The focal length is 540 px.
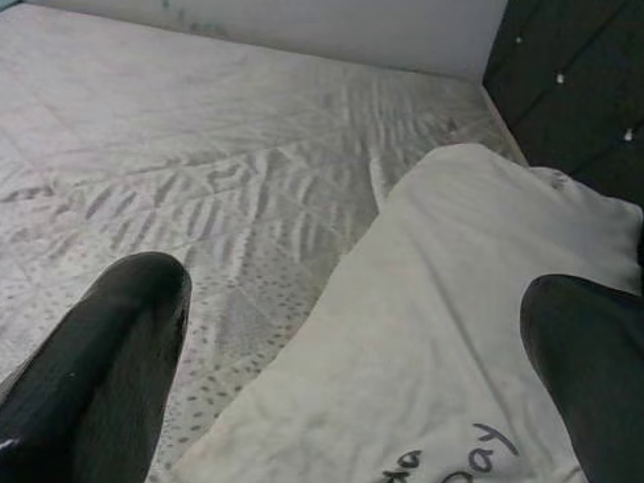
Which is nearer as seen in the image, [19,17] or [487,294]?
[487,294]

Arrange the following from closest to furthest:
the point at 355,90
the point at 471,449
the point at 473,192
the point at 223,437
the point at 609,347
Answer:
the point at 609,347 < the point at 471,449 < the point at 223,437 < the point at 473,192 < the point at 355,90

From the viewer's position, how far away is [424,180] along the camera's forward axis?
2.317 ft

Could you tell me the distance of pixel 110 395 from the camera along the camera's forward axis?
67 millimetres

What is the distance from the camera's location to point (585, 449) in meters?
0.08

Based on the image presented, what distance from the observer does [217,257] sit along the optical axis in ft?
2.27

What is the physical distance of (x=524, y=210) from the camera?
1.958 ft

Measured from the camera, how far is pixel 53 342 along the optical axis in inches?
2.76

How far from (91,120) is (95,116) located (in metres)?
0.02

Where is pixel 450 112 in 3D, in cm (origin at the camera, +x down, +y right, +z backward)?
(-28.9, 29.1, -121.8)

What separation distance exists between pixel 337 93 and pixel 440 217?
2.331 feet

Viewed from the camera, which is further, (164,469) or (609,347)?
(164,469)

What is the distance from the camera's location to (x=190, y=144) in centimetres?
92.4

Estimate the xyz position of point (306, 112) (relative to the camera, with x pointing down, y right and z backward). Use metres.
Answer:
(-0.262, -0.030, -1.107)

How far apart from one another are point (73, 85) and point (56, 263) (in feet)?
1.79

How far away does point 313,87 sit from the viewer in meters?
1.23

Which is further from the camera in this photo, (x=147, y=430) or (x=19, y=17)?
(x=19, y=17)

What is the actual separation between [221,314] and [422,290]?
25.3cm

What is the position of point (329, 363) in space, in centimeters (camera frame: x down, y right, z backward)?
(10.0, 0.6, -43.4)

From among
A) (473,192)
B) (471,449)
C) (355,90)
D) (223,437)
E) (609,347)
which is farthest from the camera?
(355,90)

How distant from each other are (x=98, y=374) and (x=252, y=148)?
35.78 inches

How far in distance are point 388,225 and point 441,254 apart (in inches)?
3.67

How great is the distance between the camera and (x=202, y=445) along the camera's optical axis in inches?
16.58
